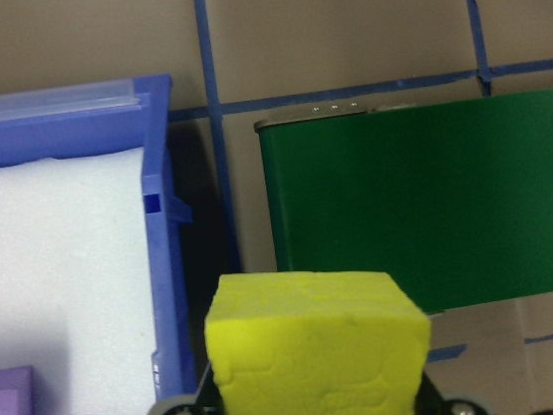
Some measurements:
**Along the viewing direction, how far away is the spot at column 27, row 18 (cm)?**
38.2cm.

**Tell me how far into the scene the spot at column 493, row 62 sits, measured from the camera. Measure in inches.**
15.9in.

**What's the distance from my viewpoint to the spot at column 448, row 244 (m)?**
0.320m.

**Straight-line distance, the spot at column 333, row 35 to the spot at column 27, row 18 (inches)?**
10.1in.

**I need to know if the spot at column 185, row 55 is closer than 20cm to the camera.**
Nope.

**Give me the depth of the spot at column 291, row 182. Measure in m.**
0.317m.

